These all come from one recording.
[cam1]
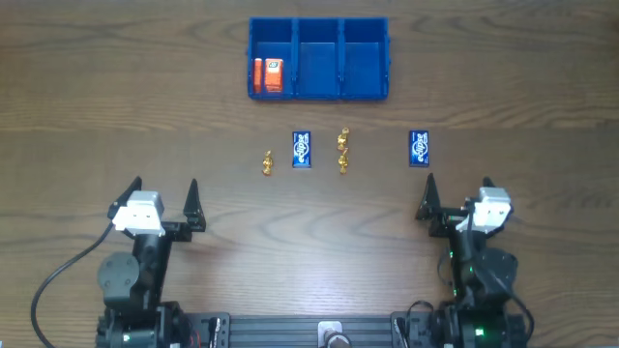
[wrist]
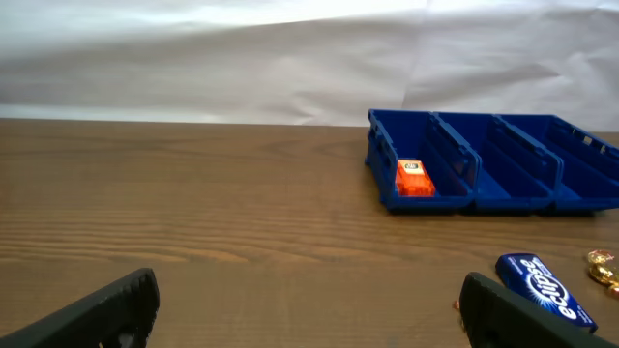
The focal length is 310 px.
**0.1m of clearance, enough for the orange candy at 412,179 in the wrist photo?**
yes

